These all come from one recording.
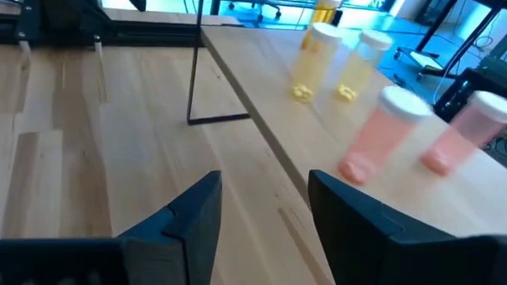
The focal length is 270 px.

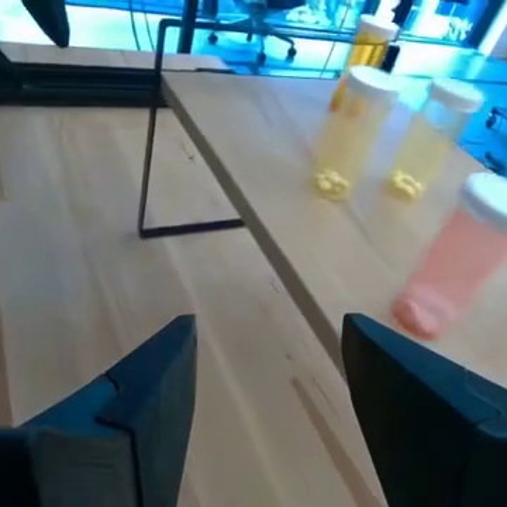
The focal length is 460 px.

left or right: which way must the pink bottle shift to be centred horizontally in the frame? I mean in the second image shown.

Left

